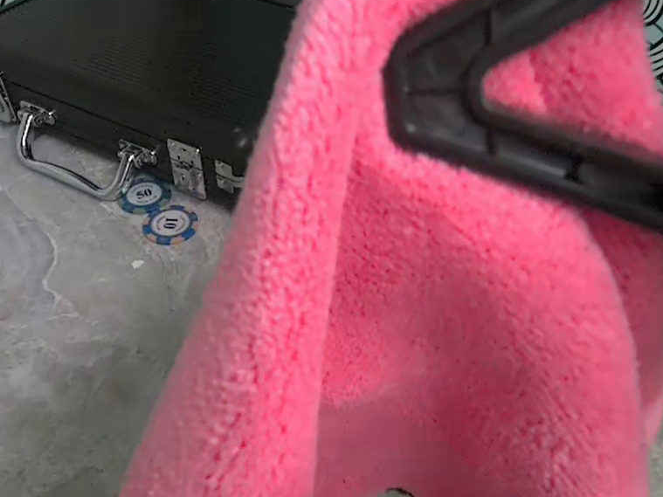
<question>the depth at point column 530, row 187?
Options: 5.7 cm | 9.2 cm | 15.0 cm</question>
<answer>9.2 cm</answer>
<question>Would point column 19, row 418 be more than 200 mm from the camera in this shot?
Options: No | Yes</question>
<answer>Yes</answer>
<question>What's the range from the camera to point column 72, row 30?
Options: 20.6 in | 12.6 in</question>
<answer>20.6 in</answer>
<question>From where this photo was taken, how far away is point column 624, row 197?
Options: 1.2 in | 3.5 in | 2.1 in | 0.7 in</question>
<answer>3.5 in</answer>
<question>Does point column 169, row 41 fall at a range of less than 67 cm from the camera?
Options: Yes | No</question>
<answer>Yes</answer>
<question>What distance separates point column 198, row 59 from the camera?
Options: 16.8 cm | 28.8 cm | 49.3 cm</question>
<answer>49.3 cm</answer>
